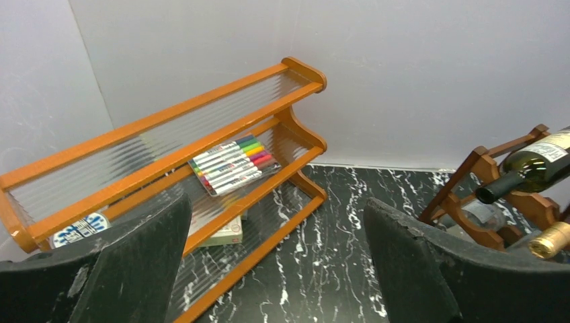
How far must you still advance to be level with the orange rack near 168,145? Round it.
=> Approx. 19 centimetres.
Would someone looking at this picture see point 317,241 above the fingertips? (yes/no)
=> No.
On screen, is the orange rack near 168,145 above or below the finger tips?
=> Above.
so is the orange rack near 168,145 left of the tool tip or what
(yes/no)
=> Yes.
